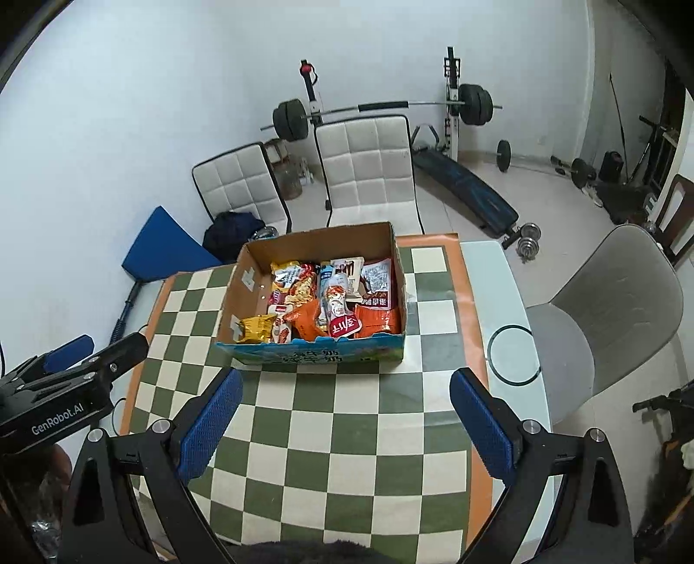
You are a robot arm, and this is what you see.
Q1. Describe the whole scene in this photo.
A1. A cardboard box full of colourful packaged goods sits on a table with a green and white checked cover, with black and blue gripper parts in the foreground. Behind the table are white padded chairs and home gym equipment, including a barbell, a bench and dumbbells. A grey chair stands to the right, and the walls are plain and pale.

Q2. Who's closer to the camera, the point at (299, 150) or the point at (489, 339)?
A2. The point at (489, 339), it seems.

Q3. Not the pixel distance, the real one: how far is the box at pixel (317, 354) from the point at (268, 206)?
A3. 1.00 m

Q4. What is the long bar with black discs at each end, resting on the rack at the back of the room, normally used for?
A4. It is a barbell, normally used for lifting weights to build strength.

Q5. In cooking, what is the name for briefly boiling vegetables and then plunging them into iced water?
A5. Blanching

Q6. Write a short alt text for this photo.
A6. Robot grippers face an open box of packaged snacks on a checked tabletop, with weightlifting gear behind.

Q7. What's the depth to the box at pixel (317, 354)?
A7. It's roughly 0.45 m from the lens.

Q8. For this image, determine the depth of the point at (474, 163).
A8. 2.00 m from the camera.

